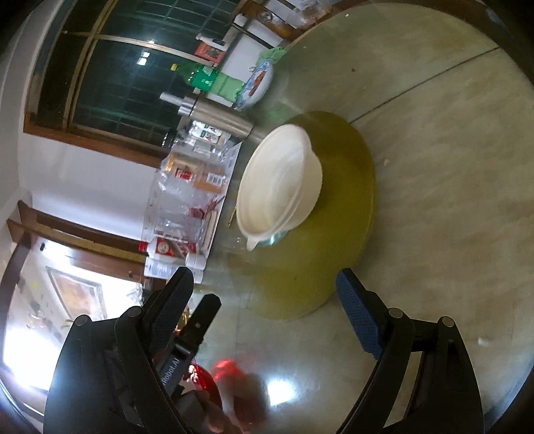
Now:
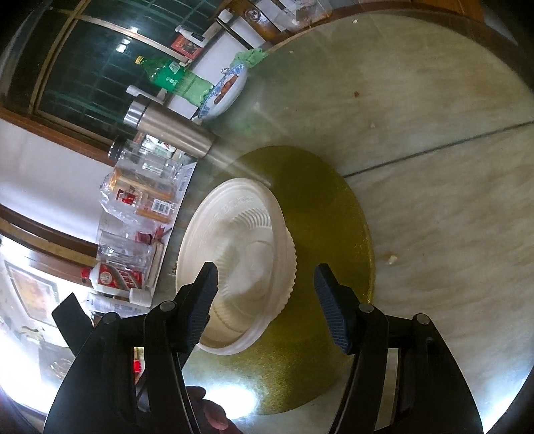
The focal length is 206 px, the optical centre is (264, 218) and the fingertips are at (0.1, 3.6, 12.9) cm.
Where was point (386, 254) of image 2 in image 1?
[382, 159]
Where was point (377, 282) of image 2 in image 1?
[378, 180]
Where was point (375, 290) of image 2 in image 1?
[378, 186]
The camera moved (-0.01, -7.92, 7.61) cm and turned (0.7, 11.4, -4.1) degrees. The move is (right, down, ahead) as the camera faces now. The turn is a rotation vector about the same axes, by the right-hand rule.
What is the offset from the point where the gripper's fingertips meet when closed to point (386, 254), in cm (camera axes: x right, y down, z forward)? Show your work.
Same point in image 1: (382, 159)
Lens distortion: too large to triangulate
Depth by eye ≈ 13.4 cm
Right of the camera ≈ 9.2 cm
Down from the camera ≈ 2.8 cm
From the fingertips = (right, down, depth) − fingertips = (9.2, 2.8, 13.4) − (0.1, 3.6, 12.9) = (9.1, -0.8, 0.5) cm
Between the fingers? no
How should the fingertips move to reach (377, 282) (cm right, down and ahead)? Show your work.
Same point in image 1: (378, 180)
Lens distortion: too large to triangulate
Depth by eye ≈ 13.2 cm
Right of the camera ≈ 8.5 cm
Down from the camera ≈ 4.8 cm
From the fingertips = (right, down, depth) − fingertips = (8.5, 4.8, 13.2) − (0.1, 3.6, 12.9) = (8.4, 1.2, 0.3) cm
Between the fingers? no
